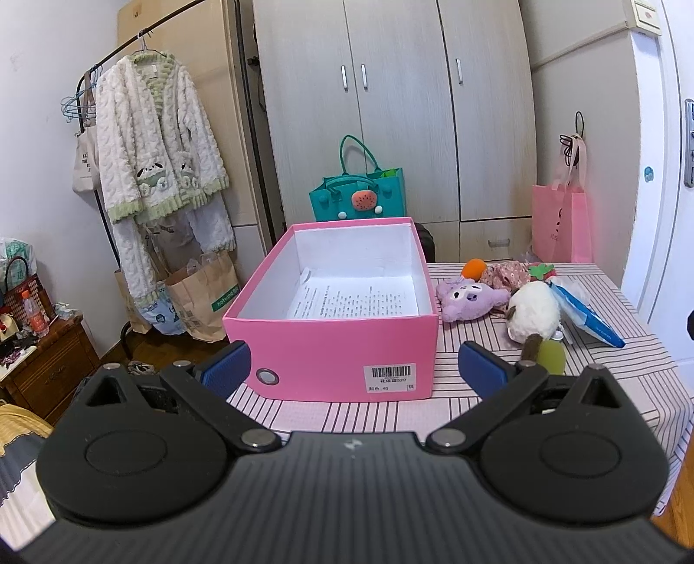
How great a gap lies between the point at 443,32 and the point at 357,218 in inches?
31.01

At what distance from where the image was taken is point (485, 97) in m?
1.022

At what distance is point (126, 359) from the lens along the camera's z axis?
1370mm

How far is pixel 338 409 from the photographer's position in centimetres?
31.8

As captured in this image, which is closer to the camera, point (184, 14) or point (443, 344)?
point (443, 344)

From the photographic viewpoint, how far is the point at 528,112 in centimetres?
102.1

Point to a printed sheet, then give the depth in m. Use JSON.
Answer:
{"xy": [355, 297], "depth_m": 0.518}

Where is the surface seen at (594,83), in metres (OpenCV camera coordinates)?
(0.675, -0.512, 0.589)

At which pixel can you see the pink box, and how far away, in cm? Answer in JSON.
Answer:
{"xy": [334, 360], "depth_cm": 29.8}

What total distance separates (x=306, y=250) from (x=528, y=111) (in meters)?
1.073

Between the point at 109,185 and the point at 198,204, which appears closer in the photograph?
the point at 109,185

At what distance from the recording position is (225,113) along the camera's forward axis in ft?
3.967

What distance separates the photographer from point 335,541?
0.115 feet

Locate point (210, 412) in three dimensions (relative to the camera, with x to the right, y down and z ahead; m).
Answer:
(-0.035, 0.035, 0.069)

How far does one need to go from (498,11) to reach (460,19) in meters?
0.176

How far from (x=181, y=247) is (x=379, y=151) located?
3.529 ft

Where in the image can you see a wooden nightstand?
(43, 360)

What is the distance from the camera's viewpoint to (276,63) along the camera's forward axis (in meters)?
1.025

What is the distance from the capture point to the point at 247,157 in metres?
1.311

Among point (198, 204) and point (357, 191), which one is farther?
point (198, 204)
